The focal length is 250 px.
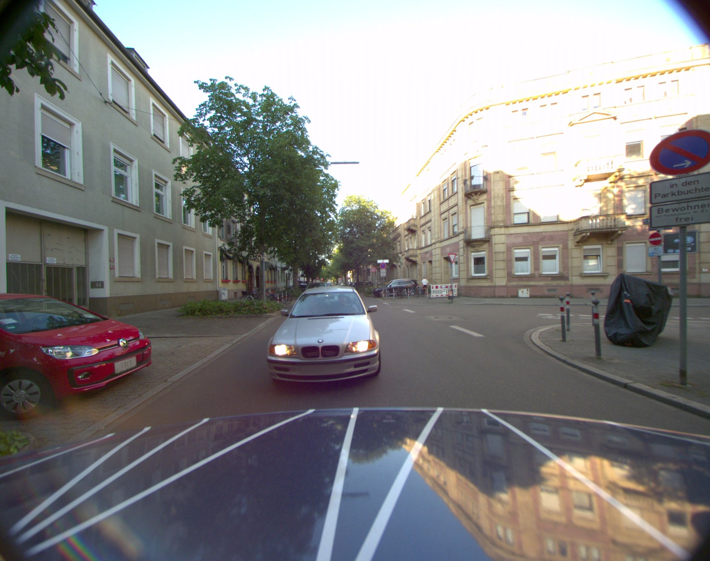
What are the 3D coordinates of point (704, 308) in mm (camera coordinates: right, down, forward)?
(17857, 1282, 12777)

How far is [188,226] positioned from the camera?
1675 centimetres

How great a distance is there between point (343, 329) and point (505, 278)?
17.3 meters

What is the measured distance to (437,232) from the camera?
79.0 feet

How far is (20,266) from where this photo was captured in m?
8.00

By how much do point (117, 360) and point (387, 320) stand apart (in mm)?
8020

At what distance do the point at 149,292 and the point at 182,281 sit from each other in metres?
2.81

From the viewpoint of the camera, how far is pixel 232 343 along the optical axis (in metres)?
7.21

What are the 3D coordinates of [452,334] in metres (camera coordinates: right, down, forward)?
(2.85, 1.51, 7.43)

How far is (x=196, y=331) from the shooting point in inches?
350

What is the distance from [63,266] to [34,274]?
3.07 ft

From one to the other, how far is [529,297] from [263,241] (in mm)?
17588

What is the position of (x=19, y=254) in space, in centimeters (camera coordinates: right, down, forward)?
(-1079, -94, 799)

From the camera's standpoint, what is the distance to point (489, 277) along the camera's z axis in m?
17.9

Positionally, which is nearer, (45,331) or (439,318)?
(45,331)

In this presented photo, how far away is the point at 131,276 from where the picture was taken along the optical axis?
11.9 meters

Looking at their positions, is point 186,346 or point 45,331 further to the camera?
point 186,346

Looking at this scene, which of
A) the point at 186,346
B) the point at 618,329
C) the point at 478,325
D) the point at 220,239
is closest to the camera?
the point at 618,329

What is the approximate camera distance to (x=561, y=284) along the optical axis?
55.0 feet

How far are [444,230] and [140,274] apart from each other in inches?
880

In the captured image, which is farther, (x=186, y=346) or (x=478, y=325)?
(x=478, y=325)

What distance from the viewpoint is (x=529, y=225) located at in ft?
56.5

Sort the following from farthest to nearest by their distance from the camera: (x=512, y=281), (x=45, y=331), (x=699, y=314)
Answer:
(x=512, y=281) > (x=699, y=314) > (x=45, y=331)
